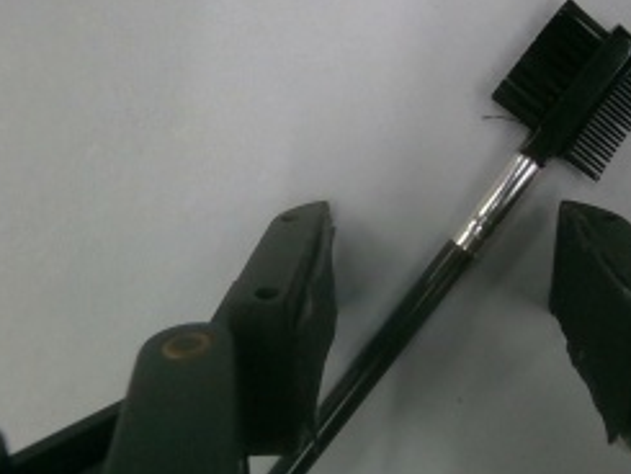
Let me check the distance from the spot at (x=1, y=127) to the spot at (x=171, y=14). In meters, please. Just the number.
0.038
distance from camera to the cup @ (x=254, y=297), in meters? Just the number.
No cup in view
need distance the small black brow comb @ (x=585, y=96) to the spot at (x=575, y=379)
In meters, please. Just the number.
0.055
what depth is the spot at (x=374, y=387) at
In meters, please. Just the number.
0.109
